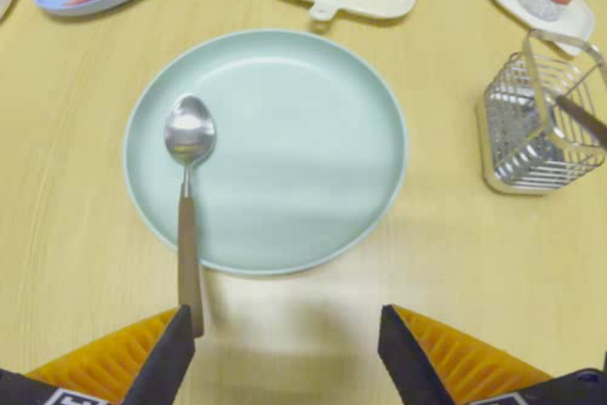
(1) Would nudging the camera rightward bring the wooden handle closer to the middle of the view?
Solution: yes
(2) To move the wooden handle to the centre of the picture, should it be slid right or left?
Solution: left
